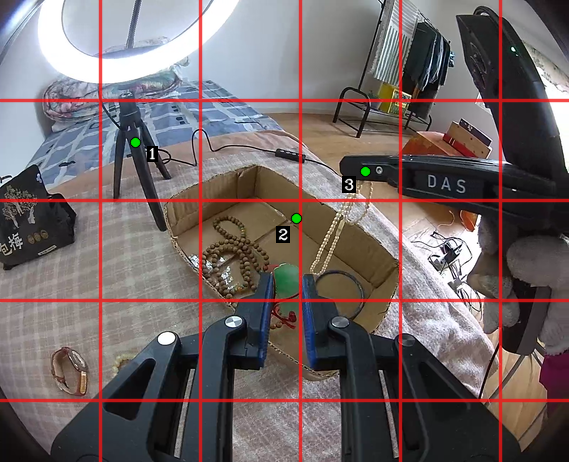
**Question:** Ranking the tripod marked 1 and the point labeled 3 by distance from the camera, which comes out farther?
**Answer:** the tripod marked 1

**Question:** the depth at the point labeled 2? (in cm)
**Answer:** 32.4 centimeters

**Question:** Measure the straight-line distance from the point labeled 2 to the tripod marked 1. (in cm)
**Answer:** 25.8 centimeters

